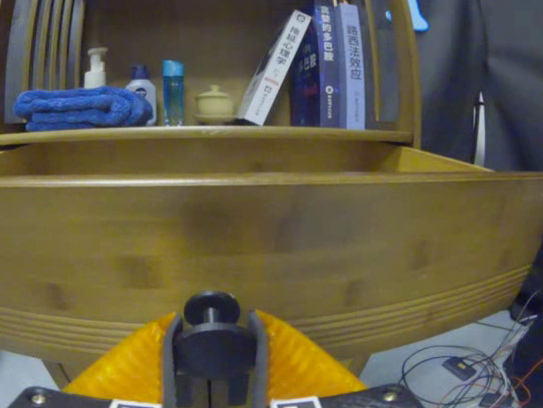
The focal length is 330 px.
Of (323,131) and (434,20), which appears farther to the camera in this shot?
(434,20)

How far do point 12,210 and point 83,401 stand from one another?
4.61 inches

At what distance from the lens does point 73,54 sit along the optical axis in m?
0.512

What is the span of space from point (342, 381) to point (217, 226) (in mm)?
95

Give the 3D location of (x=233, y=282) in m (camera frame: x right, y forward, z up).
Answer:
(-0.018, 0.160, -0.046)

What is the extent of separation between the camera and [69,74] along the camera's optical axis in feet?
1.628

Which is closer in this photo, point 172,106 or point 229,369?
point 229,369

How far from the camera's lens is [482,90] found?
0.961 m

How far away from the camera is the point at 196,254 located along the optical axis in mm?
152

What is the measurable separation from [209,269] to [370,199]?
9.1 cm

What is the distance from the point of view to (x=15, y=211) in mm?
126

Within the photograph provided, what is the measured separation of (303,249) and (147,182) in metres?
0.085

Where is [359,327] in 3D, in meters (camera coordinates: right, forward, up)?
(0.058, 0.189, -0.089)

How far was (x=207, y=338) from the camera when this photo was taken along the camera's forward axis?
0.395ft

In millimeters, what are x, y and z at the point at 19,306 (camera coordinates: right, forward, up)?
(-142, 139, -72)

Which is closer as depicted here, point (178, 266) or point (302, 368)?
point (302, 368)

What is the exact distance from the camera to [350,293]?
180 millimetres

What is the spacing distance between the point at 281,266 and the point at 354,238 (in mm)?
42

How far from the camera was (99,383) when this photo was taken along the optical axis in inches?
3.09

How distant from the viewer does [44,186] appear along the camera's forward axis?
0.127 metres

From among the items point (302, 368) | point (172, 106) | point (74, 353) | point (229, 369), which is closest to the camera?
point (302, 368)

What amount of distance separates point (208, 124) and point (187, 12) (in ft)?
1.065

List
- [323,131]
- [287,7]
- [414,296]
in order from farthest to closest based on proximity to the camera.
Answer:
[287,7], [323,131], [414,296]
